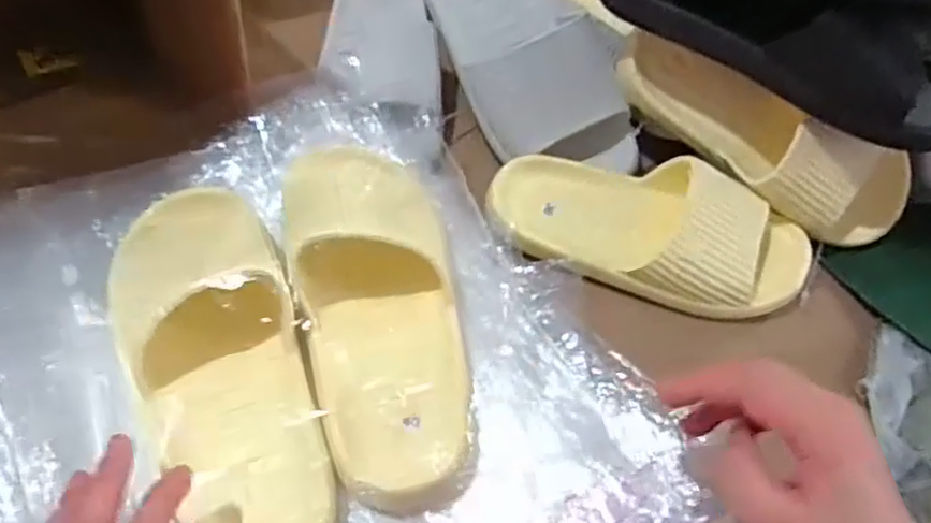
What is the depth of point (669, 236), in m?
0.524
